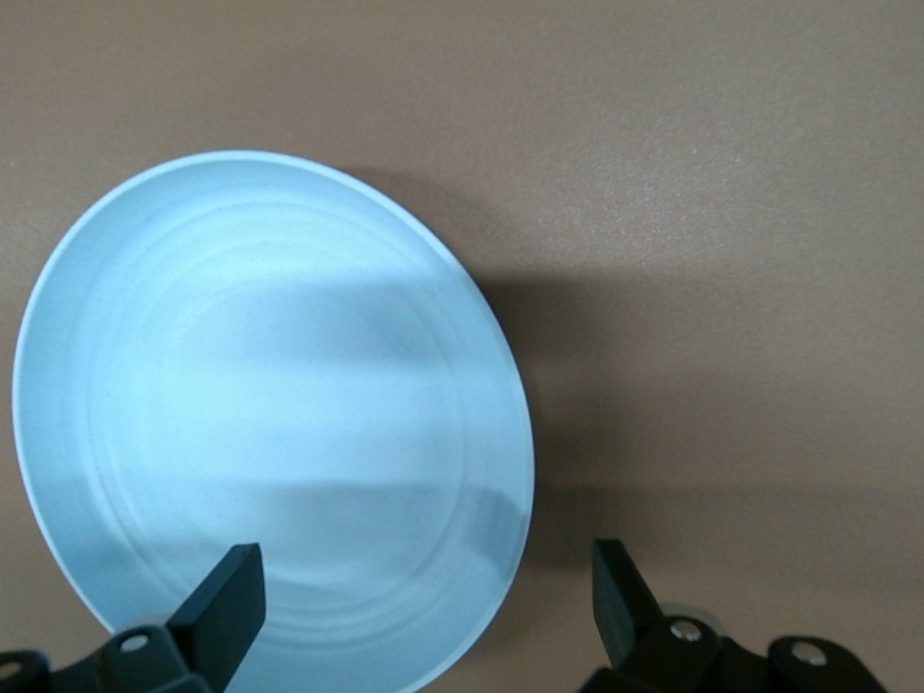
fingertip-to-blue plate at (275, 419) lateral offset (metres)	left 0.061
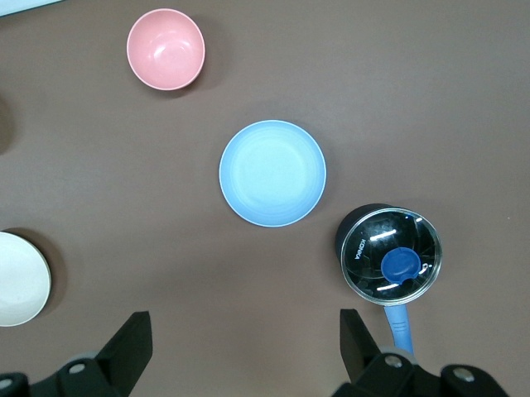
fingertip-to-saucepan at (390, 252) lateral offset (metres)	right 0.214
